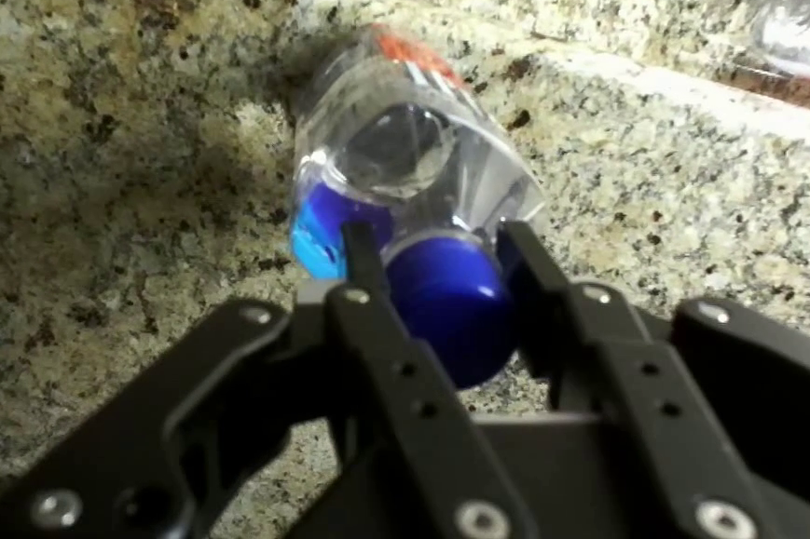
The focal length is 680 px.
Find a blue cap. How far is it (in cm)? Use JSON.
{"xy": [451, 298], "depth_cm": 13.7}
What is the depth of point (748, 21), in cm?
40.9
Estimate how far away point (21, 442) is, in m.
0.394
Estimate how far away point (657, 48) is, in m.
0.416
